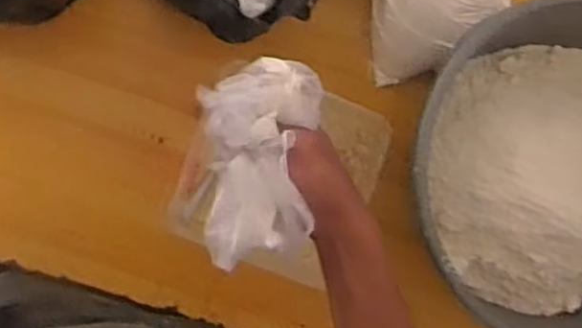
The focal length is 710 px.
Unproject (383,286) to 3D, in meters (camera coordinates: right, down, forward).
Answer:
(0.068, 0.091, 0.552)

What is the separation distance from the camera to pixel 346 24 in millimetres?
892

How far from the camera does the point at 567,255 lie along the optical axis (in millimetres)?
817

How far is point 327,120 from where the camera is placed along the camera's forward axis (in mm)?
830

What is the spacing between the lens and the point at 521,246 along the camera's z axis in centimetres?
81.0

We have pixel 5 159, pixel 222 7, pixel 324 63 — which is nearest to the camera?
pixel 222 7

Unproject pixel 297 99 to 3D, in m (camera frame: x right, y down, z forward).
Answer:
(0.004, -0.049, 0.536)

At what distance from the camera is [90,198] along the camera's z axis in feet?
2.730

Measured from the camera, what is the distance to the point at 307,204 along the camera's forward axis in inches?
21.49

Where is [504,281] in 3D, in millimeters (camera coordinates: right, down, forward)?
(239, 131, 841)

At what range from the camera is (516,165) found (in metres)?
0.795

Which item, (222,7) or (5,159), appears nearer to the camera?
(222,7)

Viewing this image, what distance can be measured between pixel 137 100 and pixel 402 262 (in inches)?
16.34

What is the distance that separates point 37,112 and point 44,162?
0.060 metres

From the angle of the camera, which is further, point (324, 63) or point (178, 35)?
point (324, 63)

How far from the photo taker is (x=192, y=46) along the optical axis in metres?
0.831

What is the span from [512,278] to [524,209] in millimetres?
91

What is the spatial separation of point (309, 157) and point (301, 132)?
0.020m

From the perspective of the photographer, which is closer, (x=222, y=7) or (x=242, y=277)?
(x=222, y=7)

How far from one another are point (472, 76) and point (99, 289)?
20.36 inches

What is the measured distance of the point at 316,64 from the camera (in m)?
0.926

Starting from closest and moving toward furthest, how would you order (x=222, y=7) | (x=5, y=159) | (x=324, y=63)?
(x=222, y=7) → (x=5, y=159) → (x=324, y=63)

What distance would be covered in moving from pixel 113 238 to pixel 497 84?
0.492 meters
